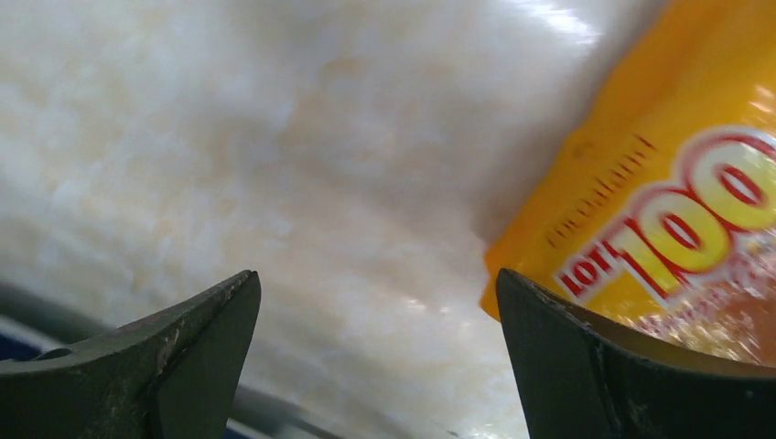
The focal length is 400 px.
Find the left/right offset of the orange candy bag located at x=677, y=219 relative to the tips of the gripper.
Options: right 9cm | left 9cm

right 9cm

